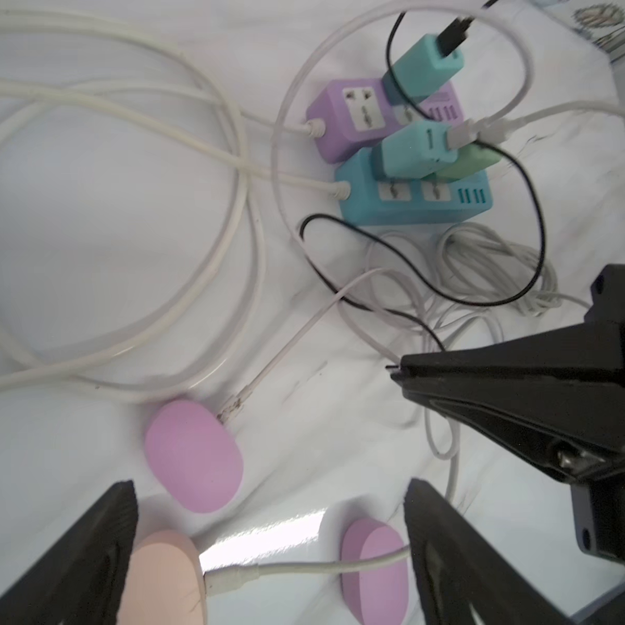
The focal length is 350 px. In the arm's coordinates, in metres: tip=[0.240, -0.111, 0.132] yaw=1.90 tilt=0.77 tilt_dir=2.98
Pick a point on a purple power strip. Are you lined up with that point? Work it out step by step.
Purple power strip: pixel (352, 105)
Going straight down, the gripper lands at: (191, 441)
Gap right in the picture ≈ 0.112 m
Gap up in the picture ≈ 0.227 m
Picture right, in the arm's axes = (cos(yaw), sin(yaw)) = (cos(1.90), sin(1.90)) = (-0.323, 0.946)
Picture up, in the arm's axes = (-sin(yaw), cos(yaw)) = (-0.946, -0.323)
Move = gap right × picture right + gap up × picture up = 0.112 × (-0.323, 0.946) + 0.227 × (-0.946, -0.323) = (-0.251, 0.033) m
Target = tip + move = (0.240, -0.111) + (-0.251, 0.033) = (-0.011, -0.078) m
Distance to move = √((-0.251)² + 0.033²) = 0.253 m
Lined up (within 0.02 m)? 0.253 ≥ 0.02, so no
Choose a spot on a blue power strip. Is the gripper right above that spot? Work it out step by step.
Blue power strip: pixel (383, 202)
Going straight down, the gripper lands at: (191, 441)
Gap right in the picture ≈ 0.139 m
Gap up in the picture ≈ 0.156 m
Picture right, in the arm's axes = (cos(yaw), sin(yaw)) = (cos(1.90), sin(1.90)) = (-0.323, 0.946)
Picture up, in the arm's axes = (-sin(yaw), cos(yaw)) = (-0.946, -0.323)
Move = gap right × picture right + gap up × picture up = 0.139 × (-0.323, 0.946) + 0.156 × (-0.946, -0.323) = (-0.192, 0.081) m
Target = tip + move = (0.240, -0.111) + (-0.192, 0.081) = (0.048, -0.030) m
Distance to move = √((-0.192)² + 0.081²) = 0.208 m
Lined up (within 0.02 m)? 0.208 ≥ 0.02, so no
